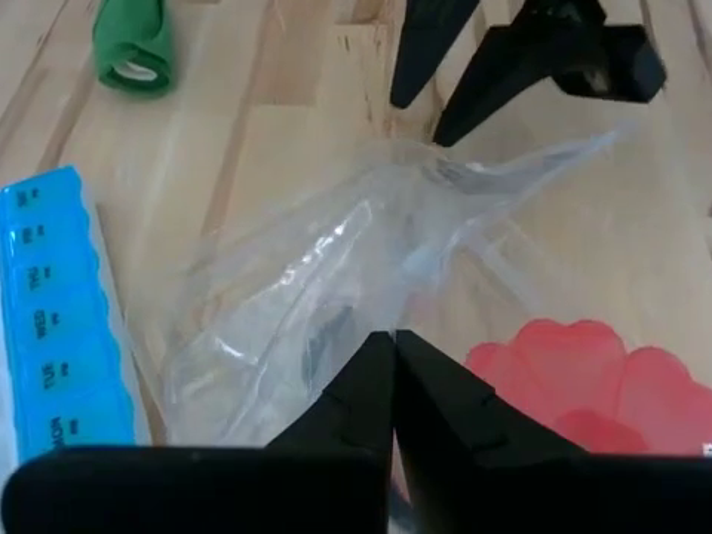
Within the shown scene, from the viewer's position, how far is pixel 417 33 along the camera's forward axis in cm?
20.6

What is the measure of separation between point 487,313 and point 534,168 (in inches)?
4.00

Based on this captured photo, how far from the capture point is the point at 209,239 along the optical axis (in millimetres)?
272

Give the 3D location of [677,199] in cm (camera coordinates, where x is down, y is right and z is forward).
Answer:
(-3.8, 18.1, 27.9)

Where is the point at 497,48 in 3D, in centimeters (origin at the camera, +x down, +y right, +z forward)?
(-10.6, 6.8, 23.6)

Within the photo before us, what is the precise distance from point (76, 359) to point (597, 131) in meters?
0.317

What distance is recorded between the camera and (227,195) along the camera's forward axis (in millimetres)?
287

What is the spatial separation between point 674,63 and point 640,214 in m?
0.133

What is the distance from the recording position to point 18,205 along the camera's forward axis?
0.248 meters

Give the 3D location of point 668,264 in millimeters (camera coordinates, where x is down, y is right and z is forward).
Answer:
(-1, 164, 259)

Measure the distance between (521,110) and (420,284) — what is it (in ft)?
0.470

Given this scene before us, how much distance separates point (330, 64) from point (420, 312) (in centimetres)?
19.6

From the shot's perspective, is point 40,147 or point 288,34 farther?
point 288,34

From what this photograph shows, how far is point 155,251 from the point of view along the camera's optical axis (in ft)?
0.885

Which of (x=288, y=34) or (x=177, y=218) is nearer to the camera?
(x=177, y=218)

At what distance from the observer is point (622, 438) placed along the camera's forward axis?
0.190 meters

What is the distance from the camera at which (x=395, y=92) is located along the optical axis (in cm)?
21.3

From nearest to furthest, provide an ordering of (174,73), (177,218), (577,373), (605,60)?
(577,373)
(605,60)
(177,218)
(174,73)

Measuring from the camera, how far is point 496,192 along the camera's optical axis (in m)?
0.284

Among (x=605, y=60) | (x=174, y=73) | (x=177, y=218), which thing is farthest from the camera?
(x=174, y=73)

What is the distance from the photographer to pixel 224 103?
0.324 metres

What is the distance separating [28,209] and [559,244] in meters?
0.286
